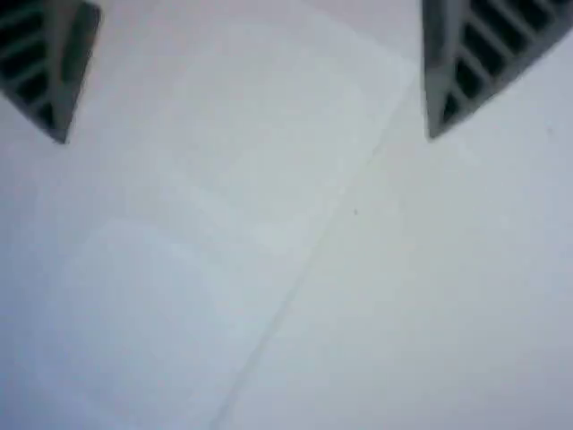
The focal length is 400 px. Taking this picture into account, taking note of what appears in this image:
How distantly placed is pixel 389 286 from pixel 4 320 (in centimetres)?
24.3

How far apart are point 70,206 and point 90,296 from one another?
2.26 inches

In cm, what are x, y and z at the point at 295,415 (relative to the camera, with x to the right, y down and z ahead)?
(0.6, 12.4, 25.2)

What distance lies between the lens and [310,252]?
0.821 ft

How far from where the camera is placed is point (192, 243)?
252 mm

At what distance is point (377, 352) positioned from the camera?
25.0 cm

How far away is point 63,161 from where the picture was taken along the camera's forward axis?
0.831 feet

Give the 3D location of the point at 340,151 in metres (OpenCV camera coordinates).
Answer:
(0.034, -0.039, 0.249)

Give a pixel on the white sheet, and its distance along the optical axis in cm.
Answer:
[313,269], 25.0 cm

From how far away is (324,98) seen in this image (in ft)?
0.82

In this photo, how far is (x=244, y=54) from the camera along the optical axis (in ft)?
0.82

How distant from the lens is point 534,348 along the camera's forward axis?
0.25 meters

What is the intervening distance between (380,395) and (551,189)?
0.16m

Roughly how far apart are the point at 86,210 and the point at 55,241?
28mm

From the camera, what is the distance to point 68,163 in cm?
25.3
